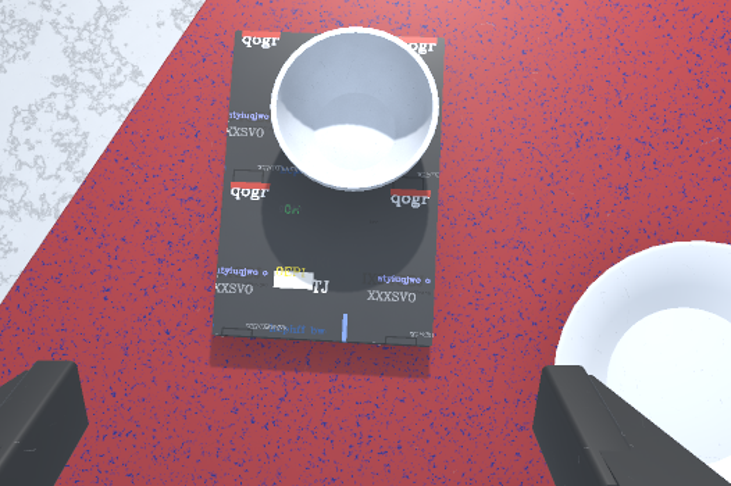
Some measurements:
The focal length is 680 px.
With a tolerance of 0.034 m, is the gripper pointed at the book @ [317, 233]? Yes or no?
no
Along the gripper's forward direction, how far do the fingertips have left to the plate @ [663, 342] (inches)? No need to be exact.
9 in
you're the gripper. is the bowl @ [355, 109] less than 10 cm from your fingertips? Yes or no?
no
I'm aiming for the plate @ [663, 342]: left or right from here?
right
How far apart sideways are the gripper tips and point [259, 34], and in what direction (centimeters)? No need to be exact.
5 cm left
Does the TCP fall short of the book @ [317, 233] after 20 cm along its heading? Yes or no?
yes
